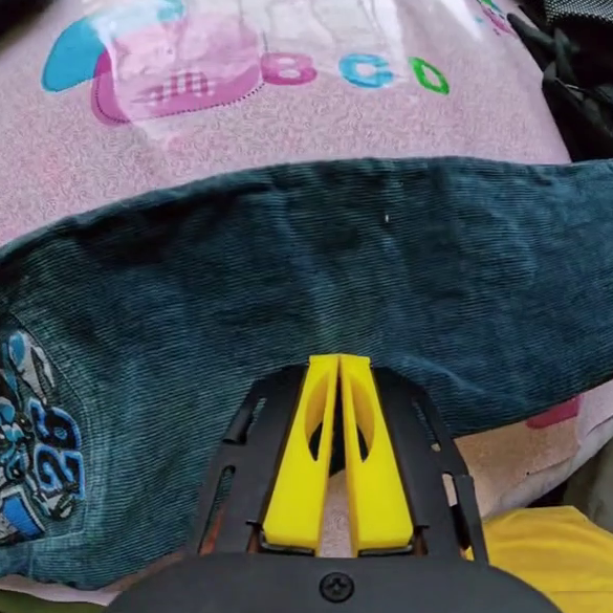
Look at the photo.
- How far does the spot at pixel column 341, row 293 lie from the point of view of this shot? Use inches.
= 6.9
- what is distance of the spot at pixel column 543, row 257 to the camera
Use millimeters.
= 199
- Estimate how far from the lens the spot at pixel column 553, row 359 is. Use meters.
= 0.179
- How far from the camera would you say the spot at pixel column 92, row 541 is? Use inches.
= 4.5
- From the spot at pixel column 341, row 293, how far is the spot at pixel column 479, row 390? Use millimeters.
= 113
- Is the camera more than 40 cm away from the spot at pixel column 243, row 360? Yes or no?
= No.
